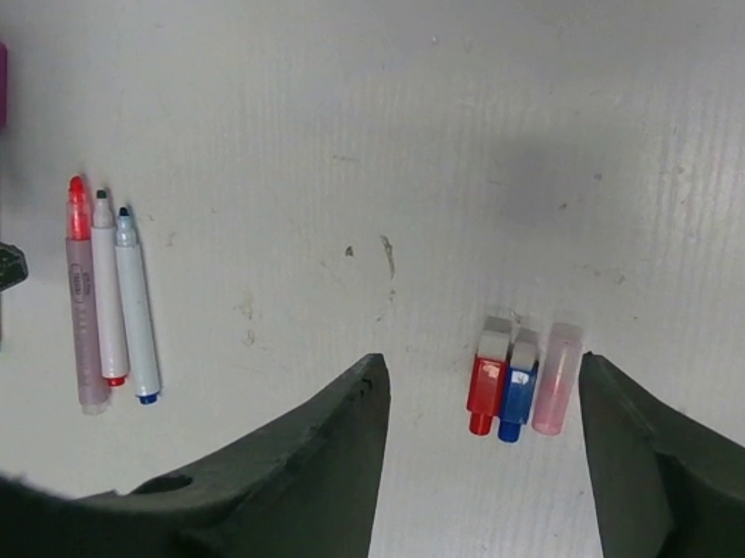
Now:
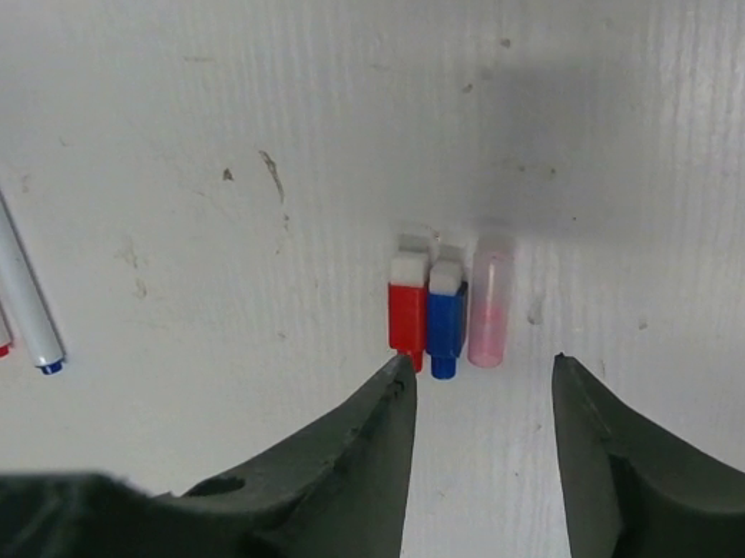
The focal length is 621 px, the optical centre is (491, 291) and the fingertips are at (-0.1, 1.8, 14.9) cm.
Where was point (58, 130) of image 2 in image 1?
[211, 200]
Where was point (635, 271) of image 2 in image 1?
[681, 365]
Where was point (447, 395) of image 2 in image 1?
[506, 457]
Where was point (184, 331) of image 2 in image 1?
[279, 378]
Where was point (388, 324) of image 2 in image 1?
[469, 389]
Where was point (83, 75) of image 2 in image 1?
[245, 159]
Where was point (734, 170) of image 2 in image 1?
out of view
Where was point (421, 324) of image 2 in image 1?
[498, 392]
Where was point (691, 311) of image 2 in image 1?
[724, 403]
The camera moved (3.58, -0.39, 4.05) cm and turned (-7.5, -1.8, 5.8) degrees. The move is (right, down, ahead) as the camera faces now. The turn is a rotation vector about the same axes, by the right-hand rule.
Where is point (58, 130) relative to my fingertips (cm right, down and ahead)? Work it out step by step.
Same point in image 1: (211, 200)
Lens distortion: small
Corrected for the turn = (211, 200) rotated by (7.5, 1.8, -5.8) degrees = (216, 145)
Parallax in x = 216 - 58 = 158 px
Pixels from centre = 216 - 491 = -275 px
Depth = (focal length * move right - pixels from centre * move ahead) / parallax = (621 * 3.58 - (-275) * 4.05) / 158 = (2223.18 - (-1113.75)) / 158 = 3336.93 / 158 = 21.1 cm
Right of the camera ~ -14.9 cm
Down from the camera ~ -5.6 cm
From the fingertips = (right, down, depth) - fingertips = (-14.9, -5.6, 21.1) - (-0.1, 1.8, 14.9) = (-14.8, -7.4, 6.2) cm
Between the fingers? no
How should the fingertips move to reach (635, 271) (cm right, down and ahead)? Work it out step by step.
Same point in image 1: (681, 365)
Lens distortion: small
Corrected for the turn = (681, 365) rotated by (7.5, 1.8, -5.8) degrees = (704, 263)
Parallax in x = 704 - 635 = 69 px
Pixels from centre = 704 - 491 = 213 px
Depth = (focal length * move right - pixels from centre * move ahead) / parallax = (621 * 3.58 - 213 * 4.05) / 69 = (2223.18 - 862.65) / 69 = 1360.53 / 69 = 19.7 cm
Right of the camera = (x - centre x) * depth / focal length = (635 - 491) * 19.7 / 621 = 4.6 cm
Down from the camera = (y - centre y) * depth / focal length = (271 - 291) * 19.7 / 621 = -0.6 cm
From the fingertips = (right, down, depth) - fingertips = (4.6, -0.6, 19.7) - (-0.1, 1.8, 14.9) = (4.7, -2.4, 4.8) cm
Between the fingers? no
